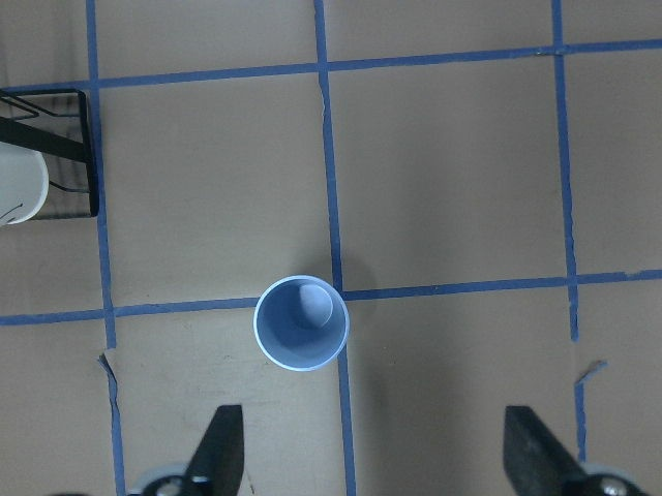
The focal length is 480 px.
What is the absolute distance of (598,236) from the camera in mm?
493

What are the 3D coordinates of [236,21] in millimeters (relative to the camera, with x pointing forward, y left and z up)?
(497, 101, 237)

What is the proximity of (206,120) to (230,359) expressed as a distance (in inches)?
9.85

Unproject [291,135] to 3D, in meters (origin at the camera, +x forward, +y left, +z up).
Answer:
(0.497, 0.044, 0.118)

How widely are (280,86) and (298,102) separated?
0.082 ft

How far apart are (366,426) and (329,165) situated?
274 millimetres

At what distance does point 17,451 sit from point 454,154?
21.82 inches

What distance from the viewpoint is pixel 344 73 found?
49.6cm

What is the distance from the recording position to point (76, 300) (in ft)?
1.65

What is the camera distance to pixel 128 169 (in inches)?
19.68

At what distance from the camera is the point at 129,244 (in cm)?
50.1

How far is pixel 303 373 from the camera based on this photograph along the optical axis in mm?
500

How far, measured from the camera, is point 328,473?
1.640ft

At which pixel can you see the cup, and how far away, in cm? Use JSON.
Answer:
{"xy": [302, 321], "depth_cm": 49.8}

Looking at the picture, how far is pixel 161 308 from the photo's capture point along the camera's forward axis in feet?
1.64
